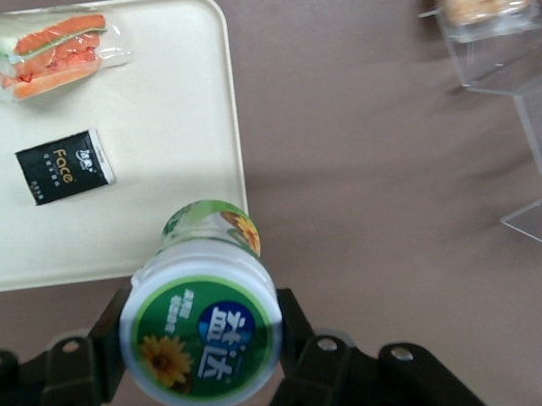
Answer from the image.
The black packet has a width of 2 in.
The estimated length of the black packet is 3 in.
